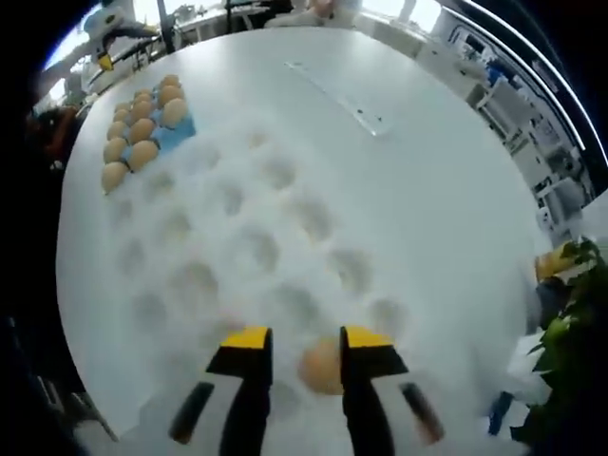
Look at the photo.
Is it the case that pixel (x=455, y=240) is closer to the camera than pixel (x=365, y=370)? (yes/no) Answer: no
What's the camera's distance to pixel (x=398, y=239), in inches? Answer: 8.4
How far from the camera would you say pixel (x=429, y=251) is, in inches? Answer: 8.5
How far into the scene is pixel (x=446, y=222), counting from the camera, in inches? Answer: 9.4
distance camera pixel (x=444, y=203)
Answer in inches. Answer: 9.9
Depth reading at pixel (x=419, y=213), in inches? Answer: 9.2
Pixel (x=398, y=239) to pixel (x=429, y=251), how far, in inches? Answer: 2.0
